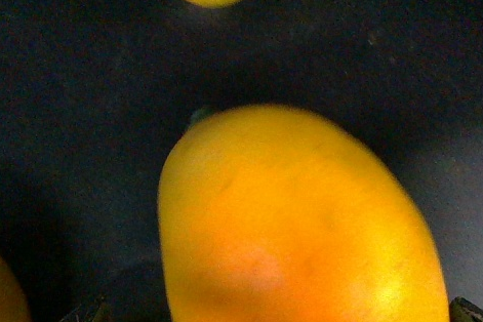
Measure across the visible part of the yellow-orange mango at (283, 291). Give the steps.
Actual span ≈ 5.9 cm
Opposite edges: (170, 305), (441, 272)
Span in the image = sqrt((441 - 170)^2 + (305 - 272)^2) = 273 px
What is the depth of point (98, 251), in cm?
14.6
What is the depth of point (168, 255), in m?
0.091
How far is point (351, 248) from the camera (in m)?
0.074
